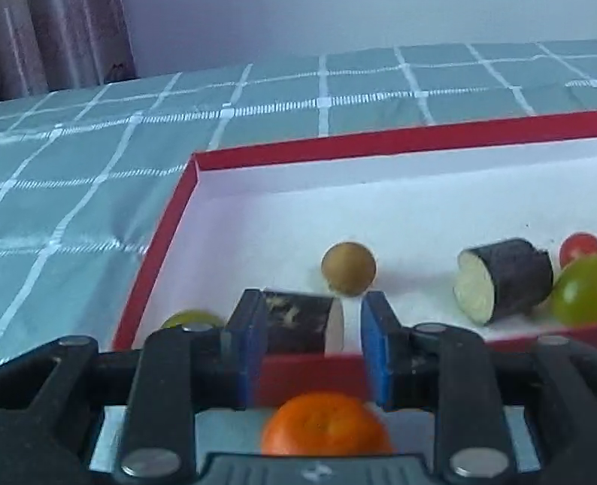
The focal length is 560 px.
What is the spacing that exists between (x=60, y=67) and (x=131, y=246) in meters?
0.98

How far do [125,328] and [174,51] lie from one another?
1.16 m

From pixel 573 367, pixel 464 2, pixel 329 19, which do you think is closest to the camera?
pixel 573 367

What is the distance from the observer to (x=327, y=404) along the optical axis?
18.4 cm

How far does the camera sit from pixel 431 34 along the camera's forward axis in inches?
42.17

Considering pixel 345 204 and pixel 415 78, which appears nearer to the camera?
pixel 345 204

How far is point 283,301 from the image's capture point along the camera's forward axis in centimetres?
22.6

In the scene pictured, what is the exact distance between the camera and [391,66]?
22.71 inches

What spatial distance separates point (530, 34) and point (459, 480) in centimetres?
113.7

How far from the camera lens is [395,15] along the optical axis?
42.20 inches

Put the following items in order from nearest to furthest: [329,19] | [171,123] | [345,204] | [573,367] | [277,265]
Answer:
[573,367] < [277,265] < [345,204] < [171,123] < [329,19]

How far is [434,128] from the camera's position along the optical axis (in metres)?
0.35

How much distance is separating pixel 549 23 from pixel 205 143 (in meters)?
0.86

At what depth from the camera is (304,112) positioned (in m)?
0.49

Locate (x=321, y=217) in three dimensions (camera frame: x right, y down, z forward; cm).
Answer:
(1.4, -1.5, 33.5)

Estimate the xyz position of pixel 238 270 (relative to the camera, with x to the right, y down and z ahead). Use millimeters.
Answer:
(-32, 15, 302)

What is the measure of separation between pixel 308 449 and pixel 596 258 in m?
0.15

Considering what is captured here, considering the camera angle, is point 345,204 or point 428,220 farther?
point 345,204

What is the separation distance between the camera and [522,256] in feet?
0.75

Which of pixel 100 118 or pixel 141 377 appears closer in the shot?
pixel 141 377

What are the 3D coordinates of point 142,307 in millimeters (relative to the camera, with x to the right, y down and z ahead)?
(-71, 30, 249)

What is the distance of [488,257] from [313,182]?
0.511ft

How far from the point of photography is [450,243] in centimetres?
29.7
